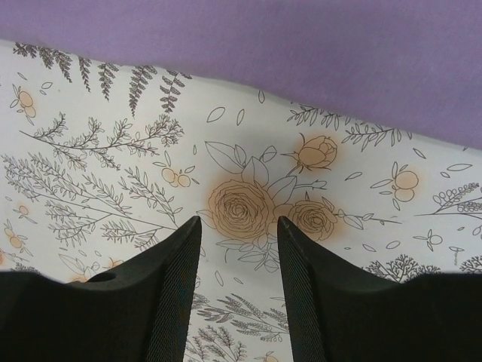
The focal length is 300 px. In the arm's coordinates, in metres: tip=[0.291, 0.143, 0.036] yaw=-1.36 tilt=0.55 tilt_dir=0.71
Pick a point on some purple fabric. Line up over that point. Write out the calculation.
Purple fabric: at (395, 63)
Spot straight below the gripper: (251, 201)
Error right in the image ≈ 0.062 m
Error up in the image ≈ 0.075 m
Image right, in the arm's axes = (cos(yaw), sin(yaw)) = (cos(-1.36), sin(-1.36)) = (0.209, -0.978)
Image up, in the arm's axes = (-sin(yaw), cos(yaw)) = (0.978, 0.209)
Move = error right * image right + error up * image up = 0.062 * (0.209, -0.978) + 0.075 * (0.978, 0.209) = (0.086, -0.045) m
New position = tip + move = (0.291, 0.143) + (0.086, -0.045) = (0.377, 0.098) m
Distance to move = sqrt(0.086^2 + (-0.045)^2) = 0.097 m
Already lined up (within 0.02 m)? 0.097 >= 0.02, so no
